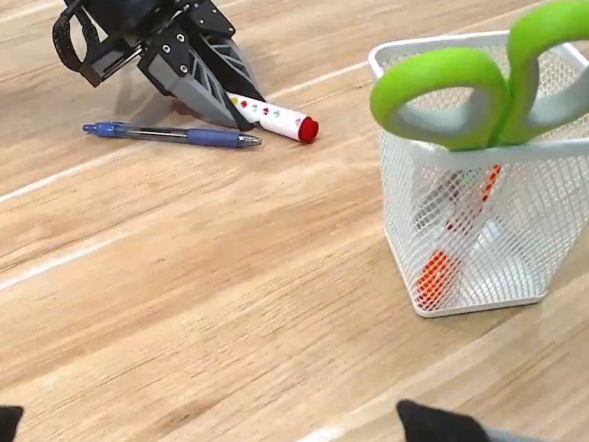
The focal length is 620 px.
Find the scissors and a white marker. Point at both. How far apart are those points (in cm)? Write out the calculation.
Scissors: pixel (500, 110), depth ~ 19.9 cm
White marker: pixel (273, 119), depth ~ 43.4 cm
Difference across the image ~ 6.8 cm
Depth difference = 43.4 - 19.9 = 23.5 cm
Distance = sqrt(difference across the image**2 + depth difference**2) = sqrt(6.8**2 + 23.5**2) = 24.5 cm
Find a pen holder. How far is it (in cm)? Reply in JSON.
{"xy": [483, 224], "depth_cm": 25.6}
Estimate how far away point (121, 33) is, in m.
0.415
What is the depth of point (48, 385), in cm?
30.7
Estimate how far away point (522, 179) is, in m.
0.236
